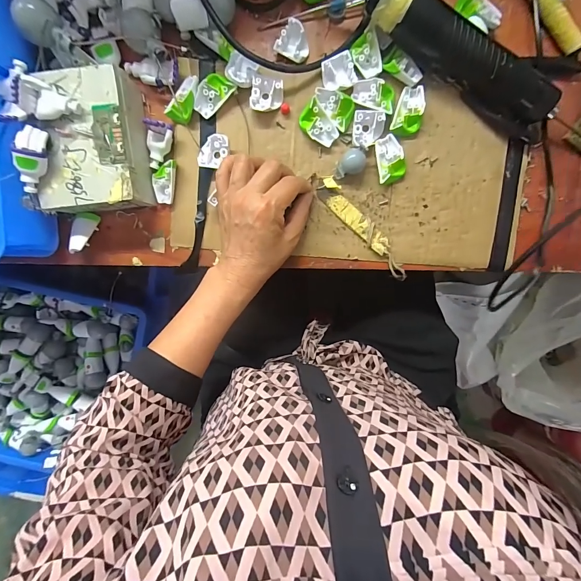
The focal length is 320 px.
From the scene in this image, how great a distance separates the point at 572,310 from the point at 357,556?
1.980ft

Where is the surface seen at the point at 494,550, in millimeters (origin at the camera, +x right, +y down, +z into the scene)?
(90, 114, 142)

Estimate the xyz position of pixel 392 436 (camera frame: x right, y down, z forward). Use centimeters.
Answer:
(6.2, 8.9, 19.7)

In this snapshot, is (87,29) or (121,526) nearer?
(121,526)

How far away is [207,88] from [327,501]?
1.188 ft

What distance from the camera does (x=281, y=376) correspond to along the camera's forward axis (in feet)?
0.916

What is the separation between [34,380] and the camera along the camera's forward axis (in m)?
0.614

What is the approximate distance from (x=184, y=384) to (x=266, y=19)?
1.228ft

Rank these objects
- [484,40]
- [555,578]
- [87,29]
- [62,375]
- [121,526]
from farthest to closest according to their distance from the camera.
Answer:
[62,375], [87,29], [484,40], [121,526], [555,578]

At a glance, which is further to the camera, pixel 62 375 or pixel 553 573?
pixel 62 375

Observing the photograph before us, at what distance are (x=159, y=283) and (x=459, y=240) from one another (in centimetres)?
56.4

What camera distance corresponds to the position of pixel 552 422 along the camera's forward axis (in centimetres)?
61.0

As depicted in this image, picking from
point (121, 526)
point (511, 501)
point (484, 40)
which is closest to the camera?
point (511, 501)

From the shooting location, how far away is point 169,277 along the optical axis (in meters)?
0.673

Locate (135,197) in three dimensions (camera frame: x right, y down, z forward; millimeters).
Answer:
(-150, -89, 313)

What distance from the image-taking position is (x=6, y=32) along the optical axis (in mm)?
284

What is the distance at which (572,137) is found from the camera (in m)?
0.327

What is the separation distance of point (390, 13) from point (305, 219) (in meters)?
0.187

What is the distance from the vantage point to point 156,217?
1.187 ft

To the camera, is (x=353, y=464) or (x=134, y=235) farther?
(x=134, y=235)

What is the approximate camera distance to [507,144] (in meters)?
0.331

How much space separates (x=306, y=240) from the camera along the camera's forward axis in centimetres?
35.8

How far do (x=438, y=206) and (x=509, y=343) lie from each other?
1.249 feet
